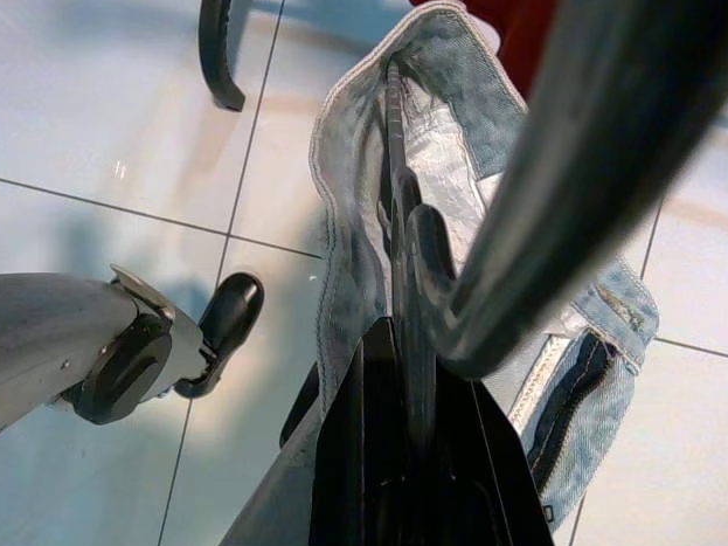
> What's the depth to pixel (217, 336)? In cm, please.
About 61.8 centimetres.
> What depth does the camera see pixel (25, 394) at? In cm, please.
About 23.3 centimetres.
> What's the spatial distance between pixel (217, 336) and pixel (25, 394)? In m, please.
About 0.387 metres.
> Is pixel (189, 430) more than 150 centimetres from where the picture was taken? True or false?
False.
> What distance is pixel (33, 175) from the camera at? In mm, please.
About 651 millimetres.
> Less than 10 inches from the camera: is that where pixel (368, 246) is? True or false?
True.
